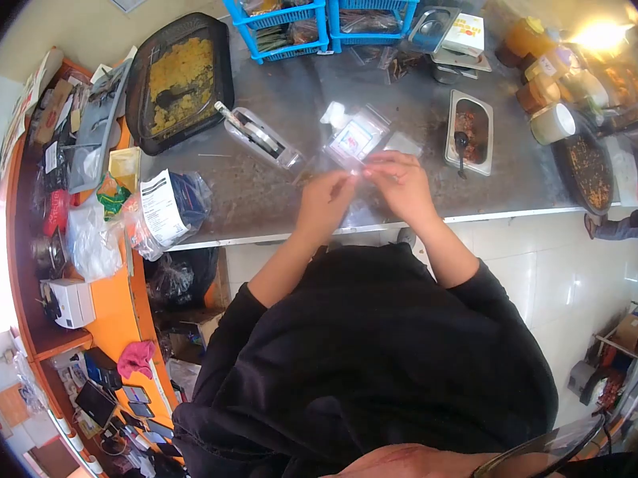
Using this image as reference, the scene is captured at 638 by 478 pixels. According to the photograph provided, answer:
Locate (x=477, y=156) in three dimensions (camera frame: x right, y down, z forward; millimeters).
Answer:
(358, -187, 452)

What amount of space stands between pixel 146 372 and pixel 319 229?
0.78 m

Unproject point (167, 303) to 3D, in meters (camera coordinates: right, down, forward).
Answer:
(-0.823, 0.354, 1.126)

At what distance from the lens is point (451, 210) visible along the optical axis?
50.4 cm

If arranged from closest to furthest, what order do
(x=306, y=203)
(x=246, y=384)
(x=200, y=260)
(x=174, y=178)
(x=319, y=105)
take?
(x=246, y=384)
(x=306, y=203)
(x=174, y=178)
(x=319, y=105)
(x=200, y=260)

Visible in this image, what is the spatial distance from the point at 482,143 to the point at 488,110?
3.39 inches

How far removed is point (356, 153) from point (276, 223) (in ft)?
0.76

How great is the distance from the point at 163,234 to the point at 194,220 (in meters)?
0.08

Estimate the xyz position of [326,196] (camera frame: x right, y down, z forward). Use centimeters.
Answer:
(1.0, -6.1, 34.9)

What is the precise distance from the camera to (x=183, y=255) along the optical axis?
114.2 cm

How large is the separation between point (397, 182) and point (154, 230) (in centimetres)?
45.4

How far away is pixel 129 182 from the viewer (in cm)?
53.7

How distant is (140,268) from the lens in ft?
2.12

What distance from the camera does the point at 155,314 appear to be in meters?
1.07

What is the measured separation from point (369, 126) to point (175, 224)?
0.45 metres

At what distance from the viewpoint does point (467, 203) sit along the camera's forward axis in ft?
1.64

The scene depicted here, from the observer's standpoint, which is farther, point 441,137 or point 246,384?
point 441,137

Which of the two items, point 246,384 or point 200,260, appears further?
point 200,260

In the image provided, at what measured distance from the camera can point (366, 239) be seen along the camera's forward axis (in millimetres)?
1338

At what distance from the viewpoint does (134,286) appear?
2.023 ft

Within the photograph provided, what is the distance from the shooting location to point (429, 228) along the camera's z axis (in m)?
0.32

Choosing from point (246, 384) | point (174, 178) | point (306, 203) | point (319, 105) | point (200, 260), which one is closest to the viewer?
point (246, 384)
